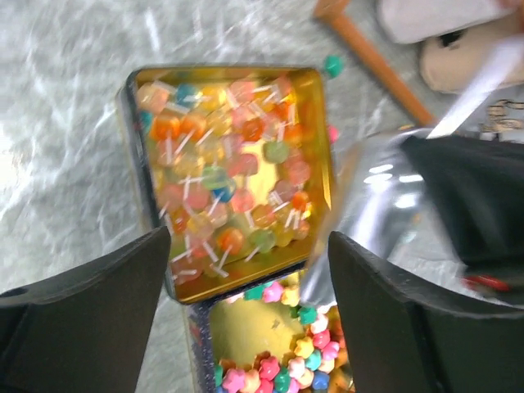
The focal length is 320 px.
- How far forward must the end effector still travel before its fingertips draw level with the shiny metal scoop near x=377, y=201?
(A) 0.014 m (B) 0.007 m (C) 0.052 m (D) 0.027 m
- (D) 0.027 m
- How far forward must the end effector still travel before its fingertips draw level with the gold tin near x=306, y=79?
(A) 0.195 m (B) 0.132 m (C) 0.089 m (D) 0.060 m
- (A) 0.195 m
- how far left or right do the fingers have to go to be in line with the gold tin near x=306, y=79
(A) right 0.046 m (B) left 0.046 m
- (A) right 0.046 m
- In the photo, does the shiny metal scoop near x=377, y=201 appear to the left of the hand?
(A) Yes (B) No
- (B) No
